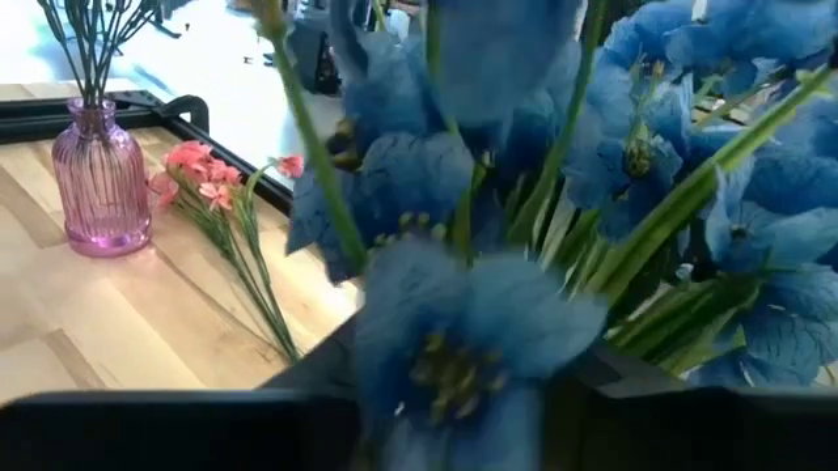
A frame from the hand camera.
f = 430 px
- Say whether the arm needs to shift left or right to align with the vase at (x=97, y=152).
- Left, I think.
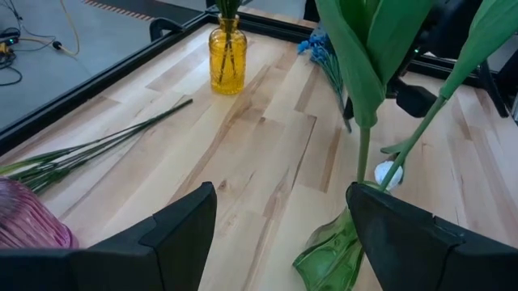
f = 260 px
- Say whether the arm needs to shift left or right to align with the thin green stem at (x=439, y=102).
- Right, I think.
